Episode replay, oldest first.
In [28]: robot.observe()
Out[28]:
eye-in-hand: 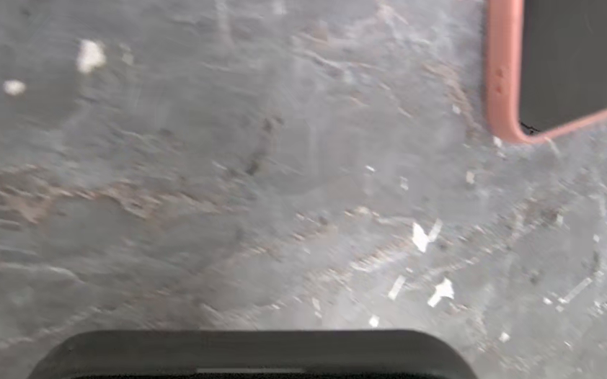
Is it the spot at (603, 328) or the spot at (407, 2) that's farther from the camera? The spot at (603, 328)
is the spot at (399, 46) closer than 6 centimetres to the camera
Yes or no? No
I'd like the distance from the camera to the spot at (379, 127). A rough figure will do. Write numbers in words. Fifteen centimetres
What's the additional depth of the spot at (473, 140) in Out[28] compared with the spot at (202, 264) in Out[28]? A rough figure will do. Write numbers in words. Five centimetres
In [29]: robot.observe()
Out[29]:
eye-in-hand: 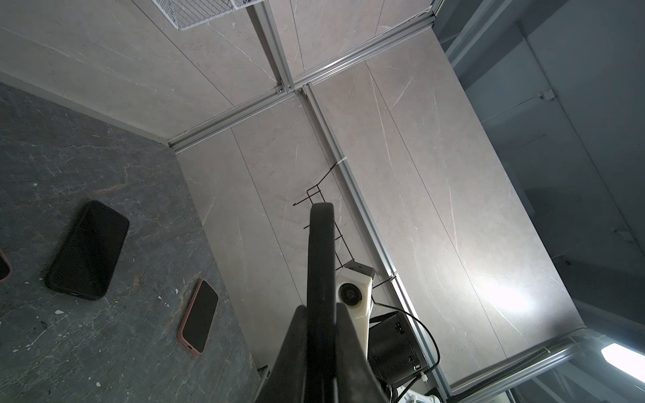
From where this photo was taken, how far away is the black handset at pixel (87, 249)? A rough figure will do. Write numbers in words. Thirty-five centimetres
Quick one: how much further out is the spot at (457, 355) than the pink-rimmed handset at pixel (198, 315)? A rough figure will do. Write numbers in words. Seventeen centimetres
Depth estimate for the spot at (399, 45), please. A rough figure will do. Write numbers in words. Seventy-six centimetres
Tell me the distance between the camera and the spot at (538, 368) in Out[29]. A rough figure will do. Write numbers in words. Sixty-five centimetres
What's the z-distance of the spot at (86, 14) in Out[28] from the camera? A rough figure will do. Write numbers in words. Ten centimetres
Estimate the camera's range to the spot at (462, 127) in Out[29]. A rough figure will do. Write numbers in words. Seventy-two centimetres
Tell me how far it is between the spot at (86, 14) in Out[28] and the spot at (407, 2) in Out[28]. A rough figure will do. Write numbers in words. Nine centimetres
